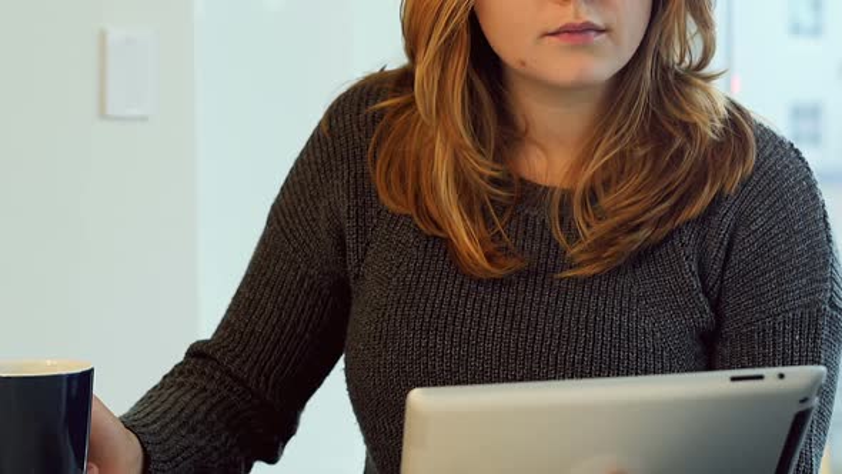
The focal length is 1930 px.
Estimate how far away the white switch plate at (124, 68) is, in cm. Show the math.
Edges: (129, 28), (127, 119)
Physical size ~ 11.4 cm
Size in the image = sqrt((129 - 127)**2 + (119 - 28)**2) = 91 px
Distance = focal length * physical size / size in the image = 1930 * 11.4 / 91 = 241.8 cm
